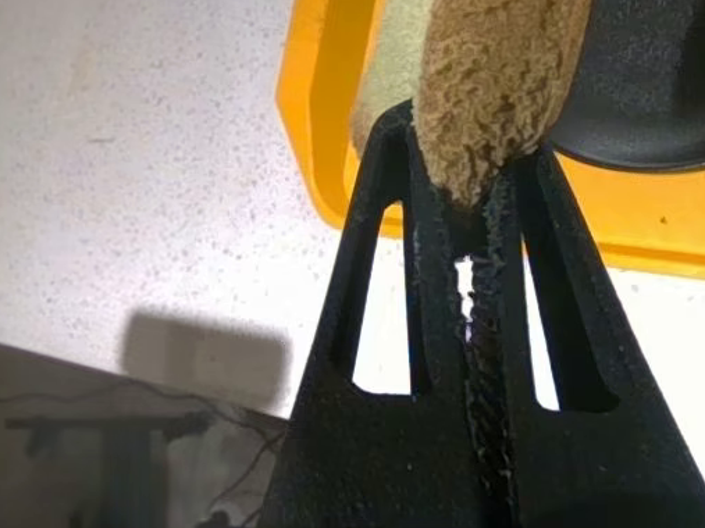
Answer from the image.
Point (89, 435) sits 70.6 in from the camera.
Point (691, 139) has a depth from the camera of 15.5 in.
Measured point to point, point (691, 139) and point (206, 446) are 53.4 in apart.
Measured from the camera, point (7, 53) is 27.9 in away.
